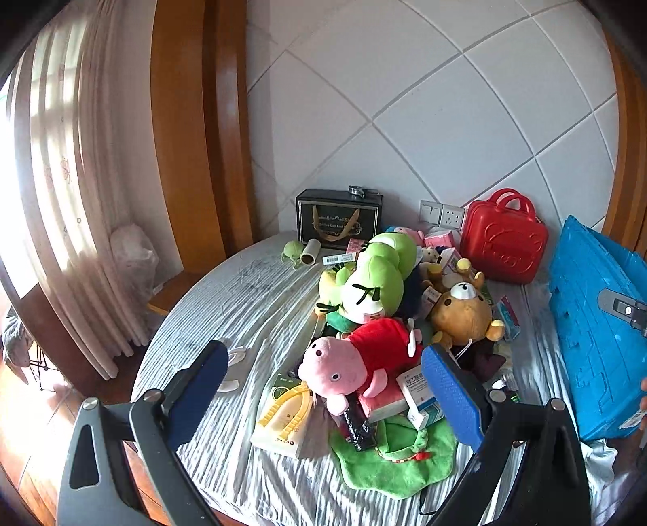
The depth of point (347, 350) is 32.0 centimeters.
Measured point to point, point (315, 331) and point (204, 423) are 30.3 centimeters apart.
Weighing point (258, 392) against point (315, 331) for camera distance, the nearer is point (258, 392).
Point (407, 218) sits 81.4 centimeters from the camera.
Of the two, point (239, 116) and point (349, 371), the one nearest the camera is point (349, 371).
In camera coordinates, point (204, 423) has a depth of 34.0 centimeters.
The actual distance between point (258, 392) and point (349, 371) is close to 19.2 centimeters.
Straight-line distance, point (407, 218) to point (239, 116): 67.5 centimeters.
